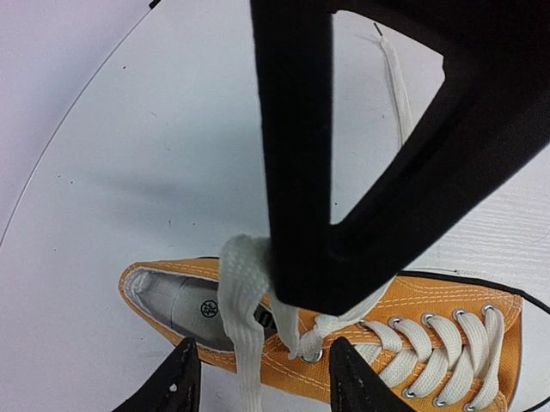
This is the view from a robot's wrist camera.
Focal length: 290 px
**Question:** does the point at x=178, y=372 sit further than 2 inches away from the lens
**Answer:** Yes

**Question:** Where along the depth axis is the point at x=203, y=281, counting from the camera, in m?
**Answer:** 0.178 metres

